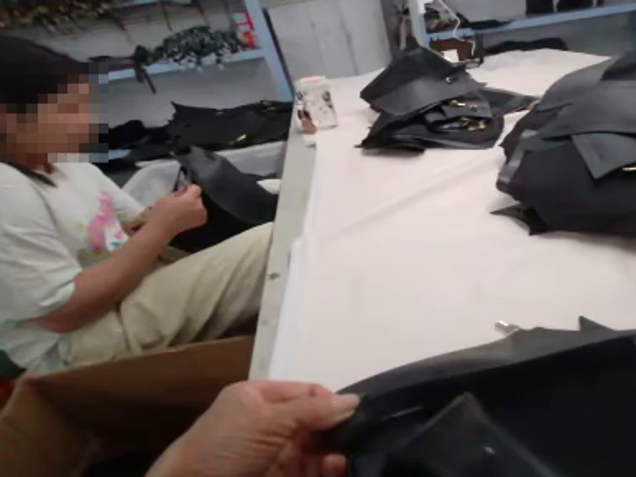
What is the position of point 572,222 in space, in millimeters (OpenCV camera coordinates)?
(314, -26, 590)

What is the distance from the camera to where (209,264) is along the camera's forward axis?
909 millimetres

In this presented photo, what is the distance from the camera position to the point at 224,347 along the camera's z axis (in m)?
0.876

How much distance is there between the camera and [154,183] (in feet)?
6.565

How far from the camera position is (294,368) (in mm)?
486

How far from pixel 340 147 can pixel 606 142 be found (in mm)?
668

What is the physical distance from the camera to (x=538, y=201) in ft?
2.021

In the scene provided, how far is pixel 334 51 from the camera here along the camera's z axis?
11.337ft

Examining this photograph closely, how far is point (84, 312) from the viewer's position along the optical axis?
0.913 metres

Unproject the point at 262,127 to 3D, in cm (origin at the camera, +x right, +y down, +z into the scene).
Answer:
(-22.4, -61.7, 214.1)

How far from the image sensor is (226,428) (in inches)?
9.57

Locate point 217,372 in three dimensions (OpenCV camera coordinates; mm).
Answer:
(-156, 284, 890)

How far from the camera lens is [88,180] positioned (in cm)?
111.7
